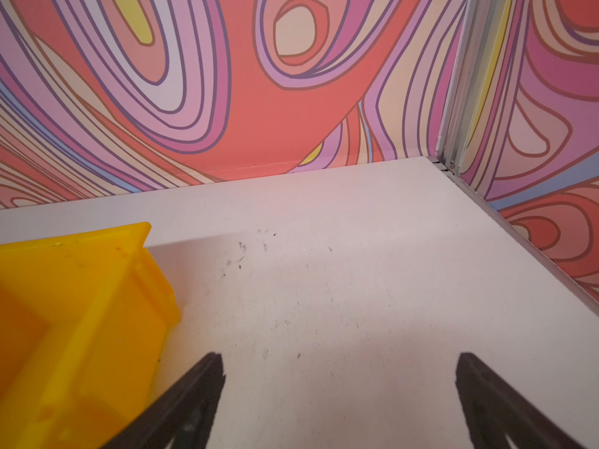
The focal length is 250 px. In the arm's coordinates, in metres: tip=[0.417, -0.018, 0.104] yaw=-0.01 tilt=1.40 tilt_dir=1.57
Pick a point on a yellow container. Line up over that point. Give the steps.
Yellow container: at (66, 404)
Where the gripper would land: below the image
Offset right in the image ~ -0.112 m
Offset up in the image ~ -0.002 m
Image right, in the arm's axes = (cos(yaw), sin(yaw)) = (cos(-0.01), sin(-0.01)) = (1.000, -0.010)
Image up, in the arm's axes = (-sin(yaw), cos(yaw)) = (0.010, 1.000)
Move = offset right * image right + offset up * image up = -0.112 * (1.000, -0.010) + (-0.002) * (0.010, 1.000) = (-0.112, -0.001) m
Goal = tip + move = (0.417, -0.018) + (-0.112, -0.001) = (0.305, -0.019) m
Distance to move = sqrt((-0.112)**2 + (-0.001)**2) = 0.112 m
Lined up before moving (within 0.02 m)? 0.112 >= 0.02, so no
